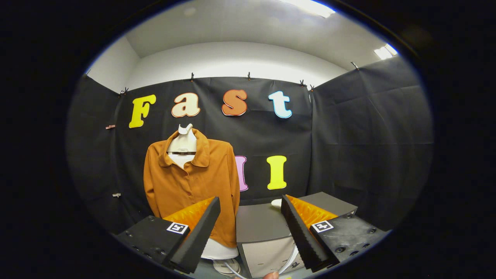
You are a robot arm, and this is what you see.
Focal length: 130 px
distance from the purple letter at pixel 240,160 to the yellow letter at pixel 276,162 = 285 mm
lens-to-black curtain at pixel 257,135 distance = 965 mm
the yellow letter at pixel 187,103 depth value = 843 mm
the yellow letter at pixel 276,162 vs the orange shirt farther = the yellow letter
